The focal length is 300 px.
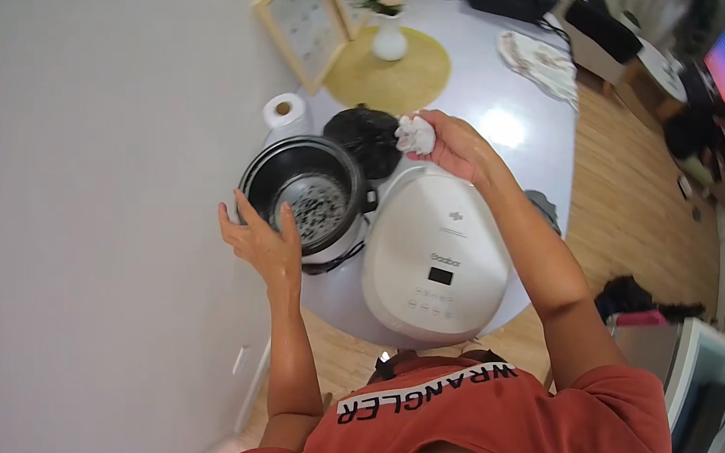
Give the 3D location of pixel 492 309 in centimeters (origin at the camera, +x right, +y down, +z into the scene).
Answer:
(19.1, 12.0, 38.8)

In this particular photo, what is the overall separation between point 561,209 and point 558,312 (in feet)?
1.33

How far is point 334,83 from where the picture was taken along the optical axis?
0.75 meters

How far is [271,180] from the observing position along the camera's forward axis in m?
0.59

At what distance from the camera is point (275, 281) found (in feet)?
1.13

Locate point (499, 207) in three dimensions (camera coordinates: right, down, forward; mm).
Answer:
(166, -24, 330)

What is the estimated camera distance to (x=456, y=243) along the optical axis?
409mm

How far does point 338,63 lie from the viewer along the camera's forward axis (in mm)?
772

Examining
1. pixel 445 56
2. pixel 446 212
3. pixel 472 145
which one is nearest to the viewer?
pixel 472 145

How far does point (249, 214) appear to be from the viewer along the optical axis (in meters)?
0.36

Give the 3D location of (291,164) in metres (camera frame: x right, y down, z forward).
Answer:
(-0.145, -0.128, 0.588)

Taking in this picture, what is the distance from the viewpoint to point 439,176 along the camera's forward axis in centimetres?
44.5

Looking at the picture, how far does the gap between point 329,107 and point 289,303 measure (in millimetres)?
544

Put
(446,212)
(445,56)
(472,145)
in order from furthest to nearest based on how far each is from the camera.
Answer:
(445,56) → (446,212) → (472,145)

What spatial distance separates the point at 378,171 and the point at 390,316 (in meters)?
0.32

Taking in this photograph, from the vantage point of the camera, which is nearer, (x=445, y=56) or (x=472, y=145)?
(x=472, y=145)

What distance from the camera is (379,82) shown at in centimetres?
73.4

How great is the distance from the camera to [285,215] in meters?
0.38

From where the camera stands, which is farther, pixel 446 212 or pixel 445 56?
pixel 445 56

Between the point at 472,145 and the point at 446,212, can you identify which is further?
the point at 446,212

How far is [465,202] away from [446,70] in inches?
20.07

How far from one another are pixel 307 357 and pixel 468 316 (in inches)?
9.16

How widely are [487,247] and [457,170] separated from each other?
12.8cm
